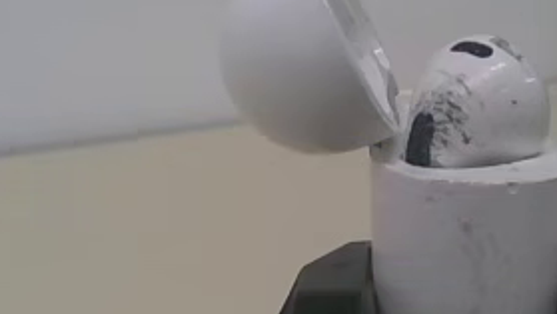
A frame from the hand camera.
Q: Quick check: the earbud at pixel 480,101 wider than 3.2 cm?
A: no
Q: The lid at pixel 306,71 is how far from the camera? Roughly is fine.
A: 7 cm
